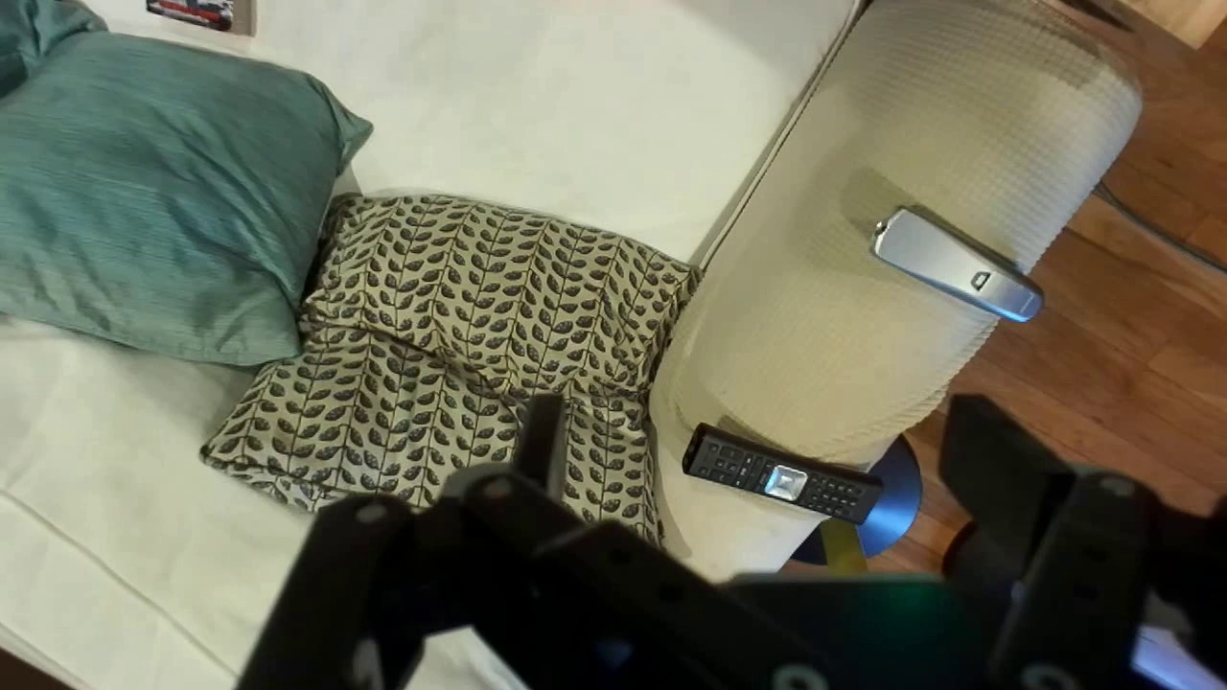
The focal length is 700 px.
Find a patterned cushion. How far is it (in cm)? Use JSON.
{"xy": [483, 305], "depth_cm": 73.6}
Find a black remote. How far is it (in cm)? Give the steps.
Position in the image: (730, 461)
Edges: (688, 446), (875, 503)
Span in the image = √((875 - 688)² + (503 - 446)²) = 195 px
True span ≈ 19.2 cm
Distance = focal length × true span / span in the image = 700 × 19.2 / 195 = 68.9 cm
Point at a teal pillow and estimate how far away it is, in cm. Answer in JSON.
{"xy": [176, 147], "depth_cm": 71.6}
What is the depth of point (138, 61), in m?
0.760
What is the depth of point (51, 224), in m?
0.661
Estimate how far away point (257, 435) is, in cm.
65.4
